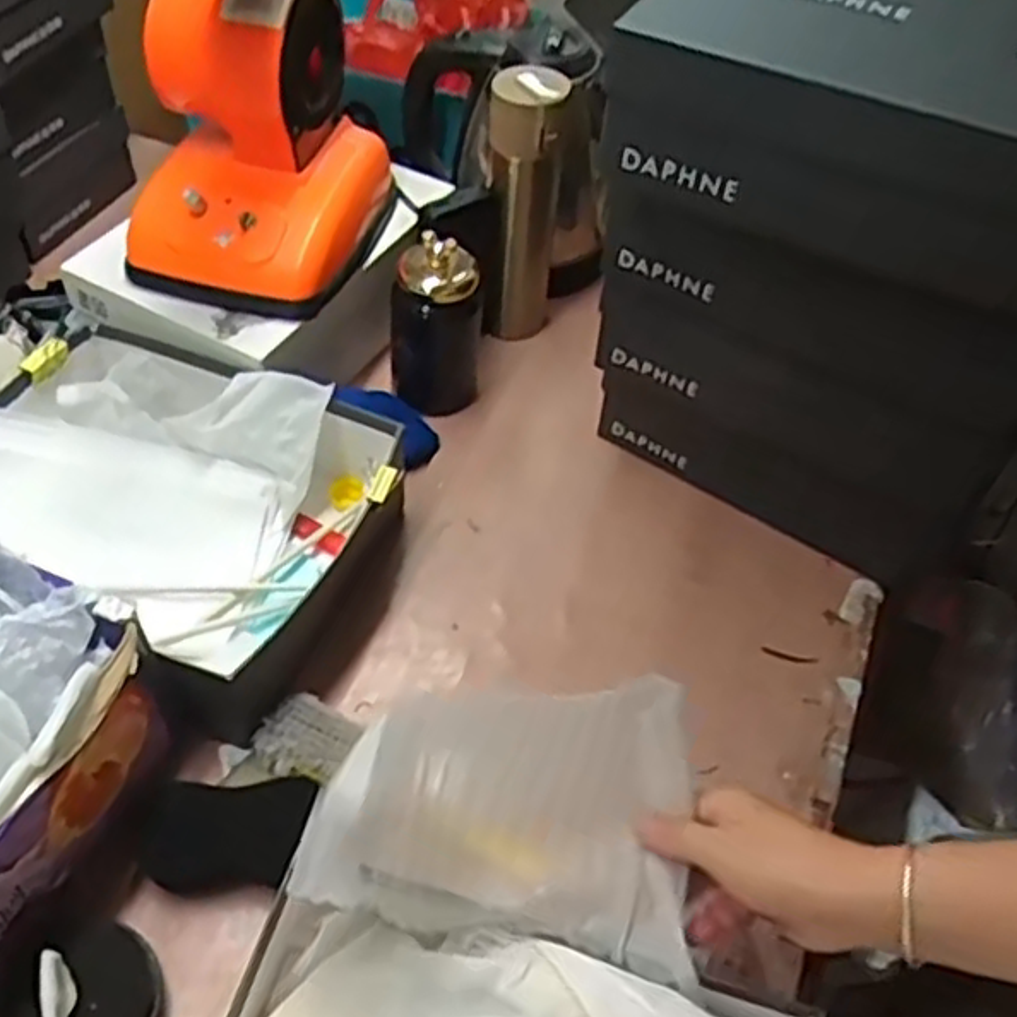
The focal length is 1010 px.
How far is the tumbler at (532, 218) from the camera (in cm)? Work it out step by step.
Opposite edges: (534, 65), (504, 342)
Real span ≈ 25.3 cm
Span in pixels = sqrt((534 - 504)^2 + (342 - 65)^2) = 279 px
Distance from the camera = focal length * real span / span in pixels = 1010 * 25.3 / 279 = 91.6 cm
